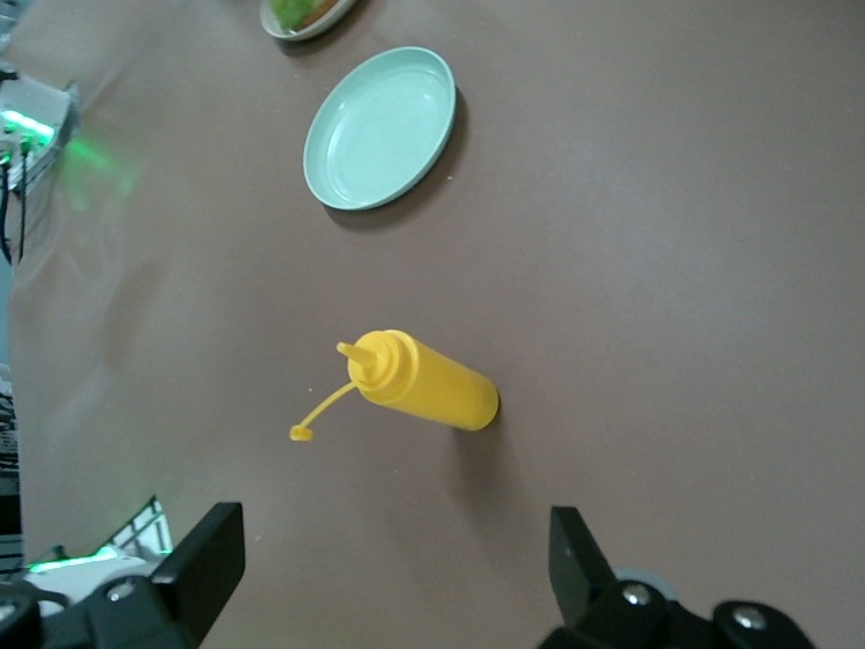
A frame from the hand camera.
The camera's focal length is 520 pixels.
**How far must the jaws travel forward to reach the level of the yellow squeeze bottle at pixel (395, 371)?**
14.6 centimetres

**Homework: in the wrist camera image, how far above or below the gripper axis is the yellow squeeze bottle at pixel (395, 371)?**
1.7 centimetres up

